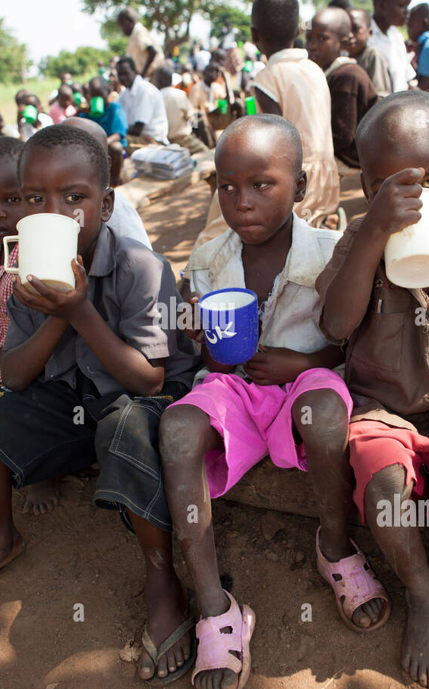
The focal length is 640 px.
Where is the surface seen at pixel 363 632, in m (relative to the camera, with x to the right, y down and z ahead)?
(0.42, 0.81, 1.79)

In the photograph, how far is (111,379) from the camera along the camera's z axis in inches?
81.2

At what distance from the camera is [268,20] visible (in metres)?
3.89

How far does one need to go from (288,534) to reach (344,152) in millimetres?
3006

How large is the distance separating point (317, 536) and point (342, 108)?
3.07m

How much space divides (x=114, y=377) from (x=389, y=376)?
2.75ft

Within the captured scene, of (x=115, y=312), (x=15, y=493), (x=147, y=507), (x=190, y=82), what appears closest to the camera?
(x=147, y=507)

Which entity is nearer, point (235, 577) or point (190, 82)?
point (235, 577)

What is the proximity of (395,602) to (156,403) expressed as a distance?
3.00ft

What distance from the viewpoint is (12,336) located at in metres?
2.18

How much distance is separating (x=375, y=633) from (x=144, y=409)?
0.91m

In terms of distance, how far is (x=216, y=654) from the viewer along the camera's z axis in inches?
66.2

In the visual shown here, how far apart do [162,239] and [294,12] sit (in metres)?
2.07

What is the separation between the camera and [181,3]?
29.1 meters

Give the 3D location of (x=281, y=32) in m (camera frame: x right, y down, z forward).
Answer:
(0.40, -1.90, 3.92)

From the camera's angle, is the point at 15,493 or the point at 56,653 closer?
the point at 56,653

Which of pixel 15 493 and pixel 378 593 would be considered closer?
pixel 378 593

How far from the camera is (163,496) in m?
1.81

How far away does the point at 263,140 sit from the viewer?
2.06 m

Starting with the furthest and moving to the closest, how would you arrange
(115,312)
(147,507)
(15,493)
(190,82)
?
(190,82) > (15,493) > (115,312) > (147,507)

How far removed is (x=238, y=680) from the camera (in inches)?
65.8

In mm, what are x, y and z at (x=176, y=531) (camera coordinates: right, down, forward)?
(-107, 525, 1774)

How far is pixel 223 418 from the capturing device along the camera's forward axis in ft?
6.04
